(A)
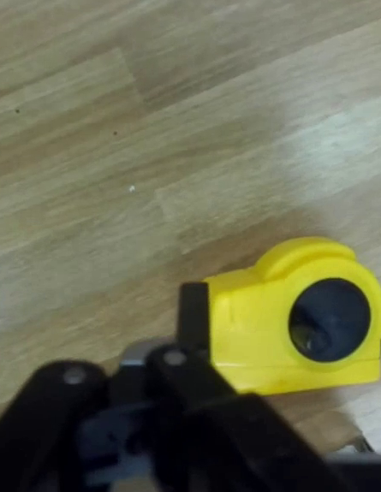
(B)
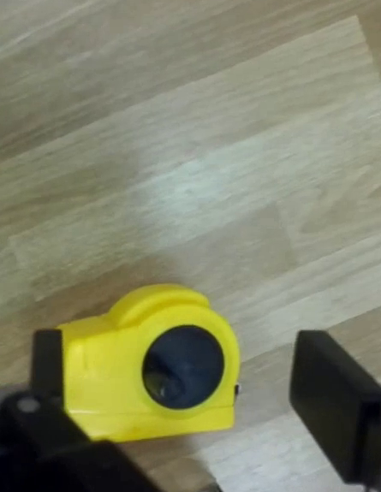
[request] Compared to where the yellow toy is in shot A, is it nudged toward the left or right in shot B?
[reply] left
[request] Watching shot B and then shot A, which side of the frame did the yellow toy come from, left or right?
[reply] left
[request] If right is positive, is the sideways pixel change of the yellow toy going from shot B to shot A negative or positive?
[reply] positive
